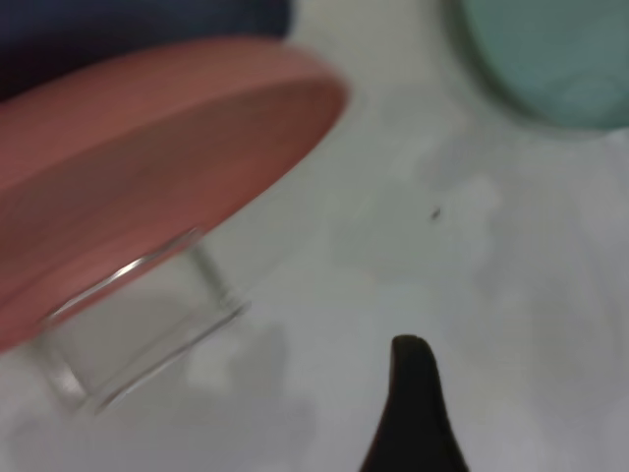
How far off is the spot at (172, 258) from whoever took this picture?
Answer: 13.0 inches.
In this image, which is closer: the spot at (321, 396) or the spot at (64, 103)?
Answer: The spot at (64, 103).
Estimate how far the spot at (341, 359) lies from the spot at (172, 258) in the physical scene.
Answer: 4.5 inches.
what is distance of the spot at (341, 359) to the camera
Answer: 14.0 inches.
